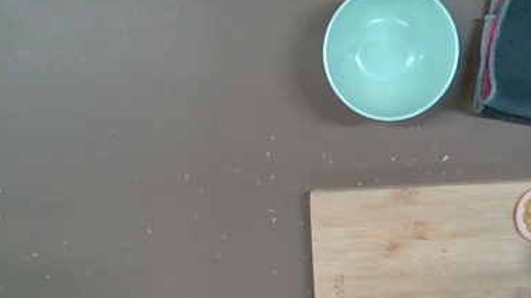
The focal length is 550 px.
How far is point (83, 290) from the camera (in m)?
0.58
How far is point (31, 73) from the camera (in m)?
0.54
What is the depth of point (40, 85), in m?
0.55
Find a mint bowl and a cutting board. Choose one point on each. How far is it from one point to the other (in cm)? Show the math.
Mint bowl: pixel (391, 37), depth ≈ 51.4 cm
Cutting board: pixel (426, 270), depth ≈ 55.9 cm
Gap across the image ≈ 23.2 cm
Depth gap = 55.9 − 51.4 = 4.5 cm
Distance = √(gap across the image² + depth gap²) = √(23.2² + 4.5²) = 23.6 cm
